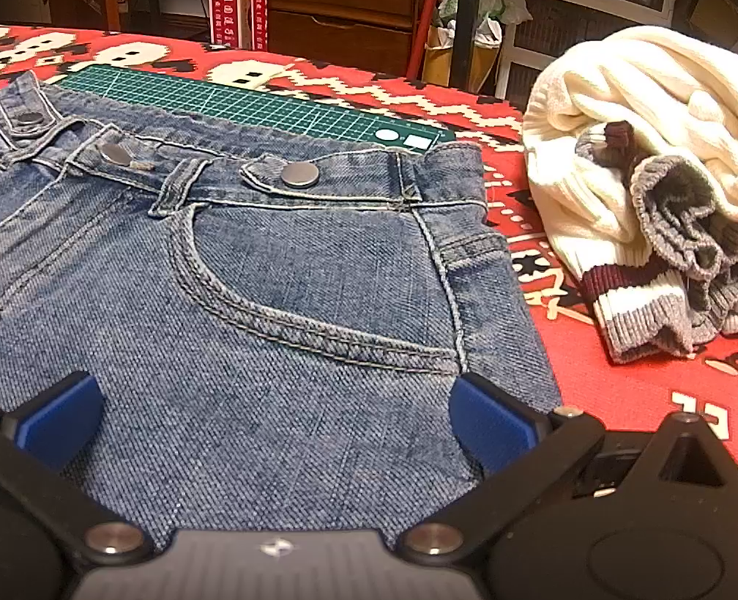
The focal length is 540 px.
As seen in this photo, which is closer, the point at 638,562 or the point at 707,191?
the point at 638,562

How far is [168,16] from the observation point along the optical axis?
1915mm

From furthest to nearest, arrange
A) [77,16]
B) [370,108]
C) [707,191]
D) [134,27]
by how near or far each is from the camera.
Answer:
[77,16]
[134,27]
[370,108]
[707,191]

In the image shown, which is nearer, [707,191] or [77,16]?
[707,191]

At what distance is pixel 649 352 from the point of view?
18.8 cm

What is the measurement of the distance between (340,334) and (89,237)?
0.353 feet

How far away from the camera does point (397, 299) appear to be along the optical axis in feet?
0.625

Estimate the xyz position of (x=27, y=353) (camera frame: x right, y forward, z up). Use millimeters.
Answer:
(-108, 149, -20)

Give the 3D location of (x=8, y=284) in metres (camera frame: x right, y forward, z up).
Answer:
(-0.131, 0.168, 0.003)

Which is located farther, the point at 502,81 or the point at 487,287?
the point at 502,81

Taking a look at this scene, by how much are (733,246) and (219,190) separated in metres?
0.222

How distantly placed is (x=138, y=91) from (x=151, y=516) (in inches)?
12.35

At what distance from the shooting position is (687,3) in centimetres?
107.2

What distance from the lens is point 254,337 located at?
0.169 m

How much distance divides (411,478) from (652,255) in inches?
5.46

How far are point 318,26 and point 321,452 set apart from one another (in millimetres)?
1469

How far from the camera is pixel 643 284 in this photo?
0.196 metres

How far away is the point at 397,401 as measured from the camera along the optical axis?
0.159 metres

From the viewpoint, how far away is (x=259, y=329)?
0.561 ft

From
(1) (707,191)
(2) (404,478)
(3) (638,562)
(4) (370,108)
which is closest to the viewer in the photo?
(3) (638,562)

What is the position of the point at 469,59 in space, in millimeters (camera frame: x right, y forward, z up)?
(246, 1143, 536)

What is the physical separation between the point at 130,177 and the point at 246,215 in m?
0.061

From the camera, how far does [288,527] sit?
0.410 feet
